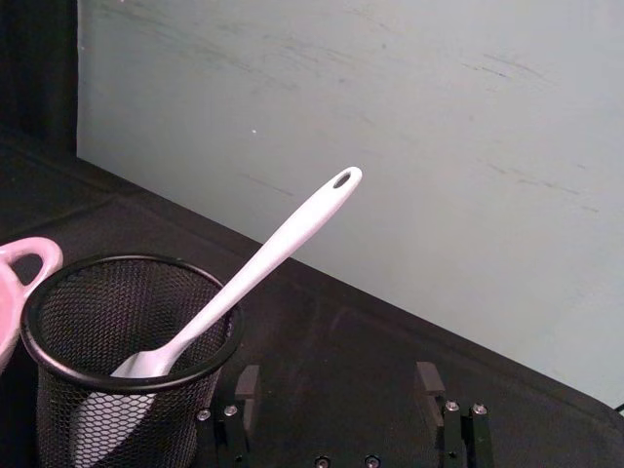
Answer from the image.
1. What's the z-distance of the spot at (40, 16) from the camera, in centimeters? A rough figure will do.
Approx. 71 centimeters
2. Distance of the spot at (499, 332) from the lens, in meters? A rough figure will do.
Approx. 0.73 meters
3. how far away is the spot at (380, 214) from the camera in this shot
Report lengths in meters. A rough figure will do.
Approx. 0.72 meters
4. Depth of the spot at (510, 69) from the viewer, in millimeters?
Approx. 573 millimeters
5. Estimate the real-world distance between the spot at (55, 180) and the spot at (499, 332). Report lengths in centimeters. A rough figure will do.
Approx. 76 centimeters
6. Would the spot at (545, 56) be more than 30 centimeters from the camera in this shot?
Yes
